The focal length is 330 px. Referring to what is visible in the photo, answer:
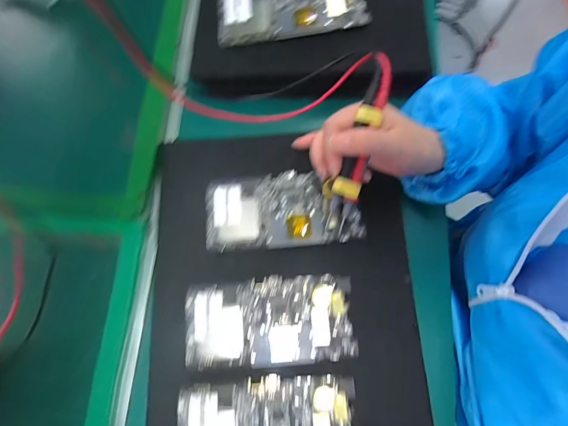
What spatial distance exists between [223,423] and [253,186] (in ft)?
0.72

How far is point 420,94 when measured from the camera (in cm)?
32.9

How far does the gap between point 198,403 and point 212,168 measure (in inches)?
9.15

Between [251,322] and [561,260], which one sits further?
[251,322]

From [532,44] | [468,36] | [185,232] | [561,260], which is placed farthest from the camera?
[468,36]

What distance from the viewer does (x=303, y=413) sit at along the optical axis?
290mm

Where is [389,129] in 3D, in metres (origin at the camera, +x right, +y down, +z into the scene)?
(0.085, -0.067, 0.266)

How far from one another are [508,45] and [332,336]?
114.6 cm

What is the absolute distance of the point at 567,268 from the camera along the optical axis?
219 mm

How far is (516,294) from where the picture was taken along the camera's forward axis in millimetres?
241

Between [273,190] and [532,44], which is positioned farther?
[532,44]

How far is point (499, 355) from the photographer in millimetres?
251

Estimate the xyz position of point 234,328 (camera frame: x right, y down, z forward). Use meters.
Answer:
(-0.046, 0.108, 0.310)

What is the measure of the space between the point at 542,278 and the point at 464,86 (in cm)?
18.9

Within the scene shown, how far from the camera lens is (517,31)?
3.212 feet

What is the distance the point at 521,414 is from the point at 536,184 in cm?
17.2

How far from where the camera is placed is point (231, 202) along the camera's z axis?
0.34 meters

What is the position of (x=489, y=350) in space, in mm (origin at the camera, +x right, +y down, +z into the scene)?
(162, 109, 263)

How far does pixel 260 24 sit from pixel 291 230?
0.730 ft

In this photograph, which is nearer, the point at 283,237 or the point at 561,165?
the point at 561,165

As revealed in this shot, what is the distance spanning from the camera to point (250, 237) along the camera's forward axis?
1.096 ft

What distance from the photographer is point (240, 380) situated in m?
0.30

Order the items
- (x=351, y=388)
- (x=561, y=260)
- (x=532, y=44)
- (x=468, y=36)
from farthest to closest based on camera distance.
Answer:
1. (x=468, y=36)
2. (x=532, y=44)
3. (x=351, y=388)
4. (x=561, y=260)
